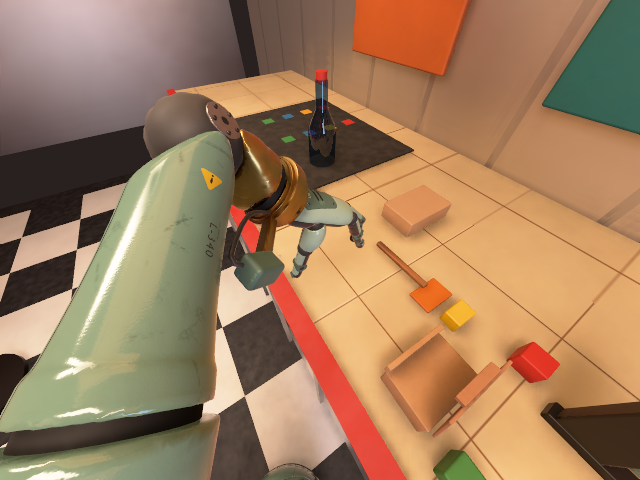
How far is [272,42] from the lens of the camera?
2.075 m

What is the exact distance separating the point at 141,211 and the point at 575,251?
3.265 ft

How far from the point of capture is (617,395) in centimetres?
43.4

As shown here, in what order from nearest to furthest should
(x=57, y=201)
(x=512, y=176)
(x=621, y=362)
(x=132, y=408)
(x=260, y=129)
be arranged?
(x=132, y=408), (x=621, y=362), (x=512, y=176), (x=260, y=129), (x=57, y=201)

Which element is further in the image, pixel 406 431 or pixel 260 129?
pixel 260 129

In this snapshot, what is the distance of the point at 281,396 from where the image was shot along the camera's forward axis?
1.266m

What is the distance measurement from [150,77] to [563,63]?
4582 millimetres

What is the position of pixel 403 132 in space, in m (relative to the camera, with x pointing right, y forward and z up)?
(0.431, 1.163, 0.554)

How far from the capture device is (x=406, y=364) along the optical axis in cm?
42.1

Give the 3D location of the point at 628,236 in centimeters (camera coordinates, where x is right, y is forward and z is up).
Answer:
(95.7, 69.9, 1.1)

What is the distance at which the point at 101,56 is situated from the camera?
296.5cm

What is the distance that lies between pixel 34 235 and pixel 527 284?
3534 millimetres

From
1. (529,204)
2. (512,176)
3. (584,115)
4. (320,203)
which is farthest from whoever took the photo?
(512,176)

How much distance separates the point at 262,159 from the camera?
0.512 feet

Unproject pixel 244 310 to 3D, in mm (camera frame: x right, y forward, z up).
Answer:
(-534, 1595, -499)

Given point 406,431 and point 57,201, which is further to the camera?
point 57,201

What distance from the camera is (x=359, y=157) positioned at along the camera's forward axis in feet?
3.241

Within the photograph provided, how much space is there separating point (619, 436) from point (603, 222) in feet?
2.386

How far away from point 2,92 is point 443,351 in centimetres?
512.2

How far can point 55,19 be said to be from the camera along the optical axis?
2.615 metres

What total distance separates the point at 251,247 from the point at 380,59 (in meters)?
1.222

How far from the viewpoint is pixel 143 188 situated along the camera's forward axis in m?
0.096

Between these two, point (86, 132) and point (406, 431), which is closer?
point (406, 431)
